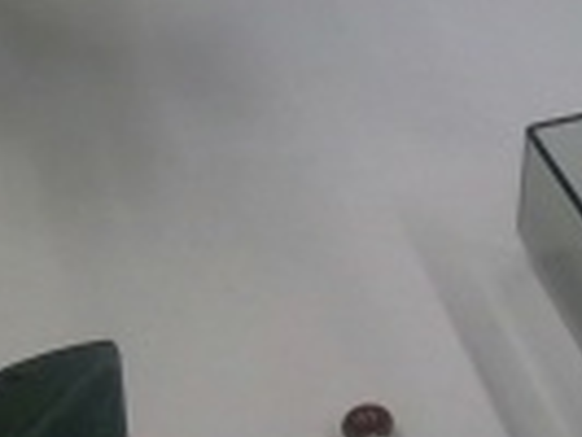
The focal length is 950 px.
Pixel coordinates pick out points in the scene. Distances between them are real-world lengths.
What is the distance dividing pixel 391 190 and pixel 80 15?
5.43 inches

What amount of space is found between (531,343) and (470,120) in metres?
0.089

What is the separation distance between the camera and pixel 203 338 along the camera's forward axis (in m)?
0.239

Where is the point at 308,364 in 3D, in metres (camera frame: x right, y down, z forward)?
(0.005, 0.036, 0.230)

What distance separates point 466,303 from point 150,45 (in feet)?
0.491

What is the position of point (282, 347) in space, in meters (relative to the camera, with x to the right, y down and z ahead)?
(-0.002, 0.032, 0.235)

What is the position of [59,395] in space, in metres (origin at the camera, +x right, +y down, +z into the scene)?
(-0.020, 0.016, 0.086)

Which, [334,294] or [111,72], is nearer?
[334,294]

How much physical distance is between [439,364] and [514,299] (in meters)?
0.029

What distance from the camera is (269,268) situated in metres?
0.255

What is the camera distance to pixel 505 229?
0.851ft

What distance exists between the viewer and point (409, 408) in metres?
0.219

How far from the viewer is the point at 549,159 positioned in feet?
0.693

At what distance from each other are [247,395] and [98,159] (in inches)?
3.90

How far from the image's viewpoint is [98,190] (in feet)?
0.924

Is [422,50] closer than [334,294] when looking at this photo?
No

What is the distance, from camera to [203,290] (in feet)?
0.821

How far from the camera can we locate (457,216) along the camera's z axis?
26.4cm

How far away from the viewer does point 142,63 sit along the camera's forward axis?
1.065ft
